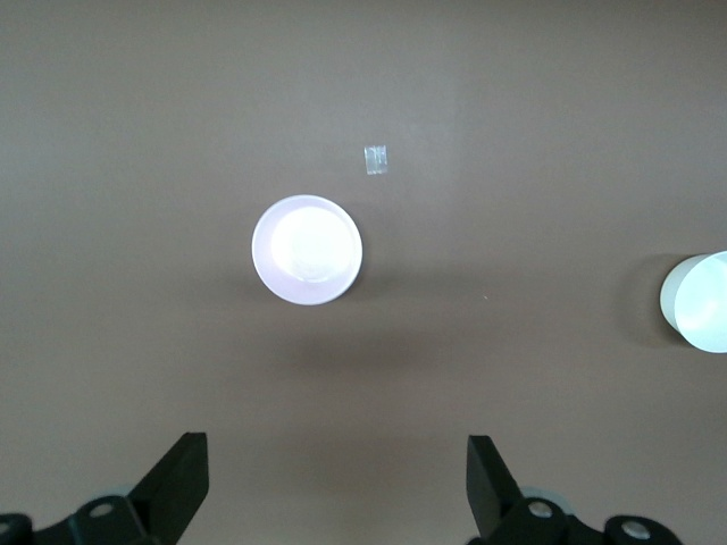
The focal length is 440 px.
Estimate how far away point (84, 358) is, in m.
0.543
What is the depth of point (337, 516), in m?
0.583
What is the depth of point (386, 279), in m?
0.528
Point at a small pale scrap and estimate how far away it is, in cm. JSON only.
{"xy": [375, 153], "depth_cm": 50.2}
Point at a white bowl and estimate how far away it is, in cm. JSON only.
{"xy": [307, 239], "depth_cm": 51.7}
